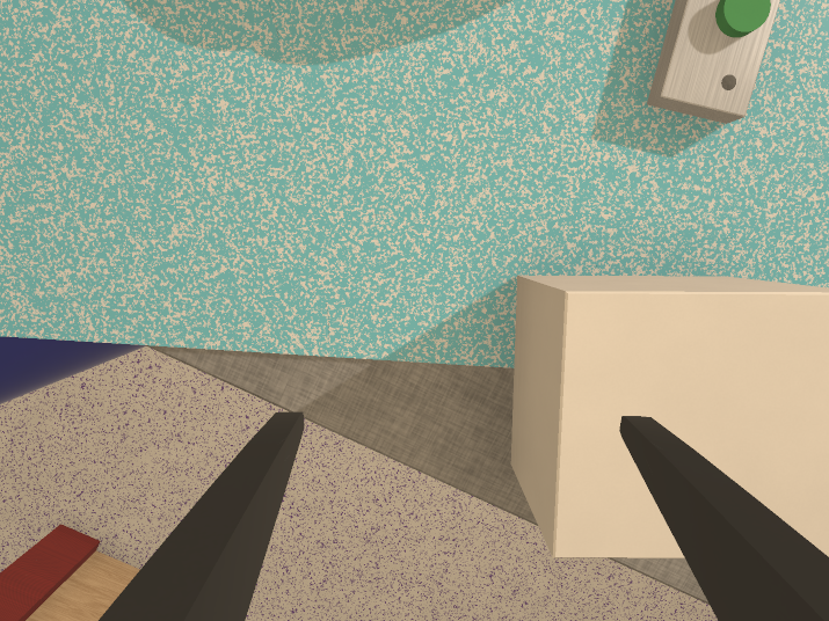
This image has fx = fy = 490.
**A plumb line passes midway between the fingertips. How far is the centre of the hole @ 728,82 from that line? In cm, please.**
18 cm.

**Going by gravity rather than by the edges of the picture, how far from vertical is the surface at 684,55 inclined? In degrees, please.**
90°.

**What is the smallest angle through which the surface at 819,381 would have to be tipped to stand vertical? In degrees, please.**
90°.

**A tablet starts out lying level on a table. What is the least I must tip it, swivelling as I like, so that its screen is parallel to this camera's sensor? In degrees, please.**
8°.

